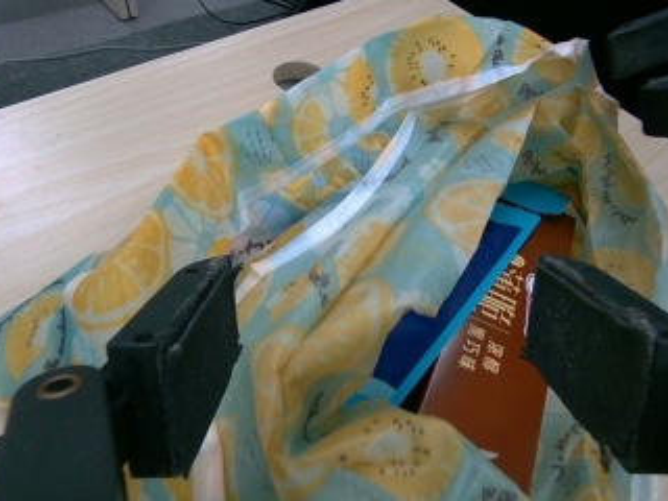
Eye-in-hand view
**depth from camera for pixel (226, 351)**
9.2 cm

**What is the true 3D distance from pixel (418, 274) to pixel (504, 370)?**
7.1 cm

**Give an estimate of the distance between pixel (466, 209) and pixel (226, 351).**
14.0 cm

